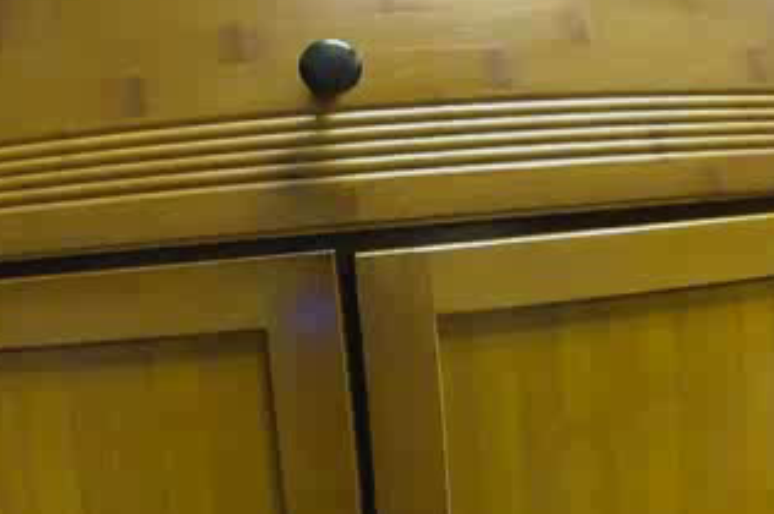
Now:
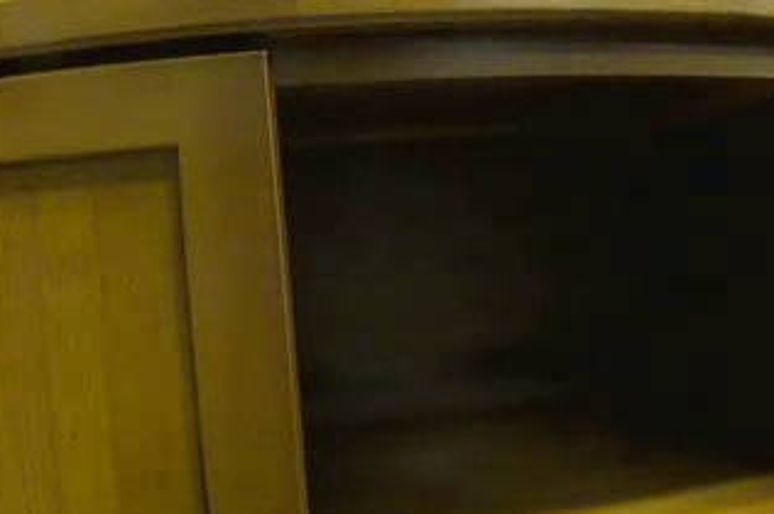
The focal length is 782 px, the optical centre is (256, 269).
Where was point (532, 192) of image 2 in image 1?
hidden
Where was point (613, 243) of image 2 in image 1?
hidden
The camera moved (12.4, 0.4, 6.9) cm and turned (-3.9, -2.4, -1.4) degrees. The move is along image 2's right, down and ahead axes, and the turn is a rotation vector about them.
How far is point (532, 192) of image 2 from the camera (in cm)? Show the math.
In image 1: hidden, so can't triangulate
Estimated depth ≈ 61.2 cm
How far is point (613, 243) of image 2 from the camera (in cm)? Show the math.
In image 1: hidden, so can't triangulate
Estimated depth ≈ 60.6 cm
